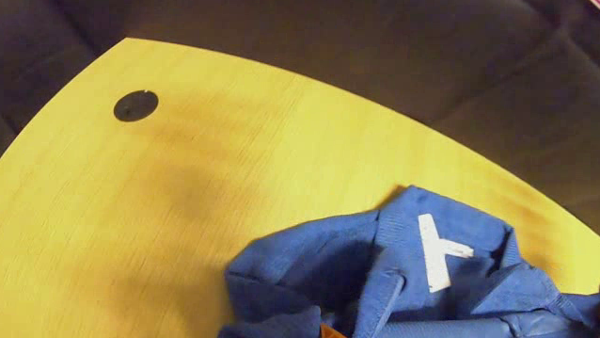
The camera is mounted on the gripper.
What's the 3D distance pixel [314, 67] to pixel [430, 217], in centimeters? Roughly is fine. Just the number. 24
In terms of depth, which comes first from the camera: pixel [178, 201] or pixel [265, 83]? pixel [178, 201]
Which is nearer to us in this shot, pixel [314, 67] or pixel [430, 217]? pixel [430, 217]
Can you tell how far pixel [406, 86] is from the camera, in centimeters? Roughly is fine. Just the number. 33
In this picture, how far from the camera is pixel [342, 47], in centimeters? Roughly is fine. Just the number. 31
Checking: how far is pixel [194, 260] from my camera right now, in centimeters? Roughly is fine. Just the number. 24
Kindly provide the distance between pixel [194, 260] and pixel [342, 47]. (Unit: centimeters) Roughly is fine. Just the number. 29
